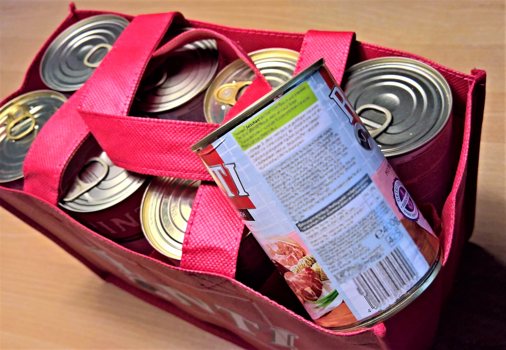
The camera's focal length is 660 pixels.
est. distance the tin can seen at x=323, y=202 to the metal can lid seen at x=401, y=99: 10.3cm
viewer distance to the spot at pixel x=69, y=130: 44.5cm
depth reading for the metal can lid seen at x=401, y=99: 39.3cm
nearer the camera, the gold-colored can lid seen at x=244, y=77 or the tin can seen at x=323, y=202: The tin can
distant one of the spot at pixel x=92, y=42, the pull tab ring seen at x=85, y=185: The spot at pixel x=92, y=42
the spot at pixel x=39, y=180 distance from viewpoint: 43.8cm
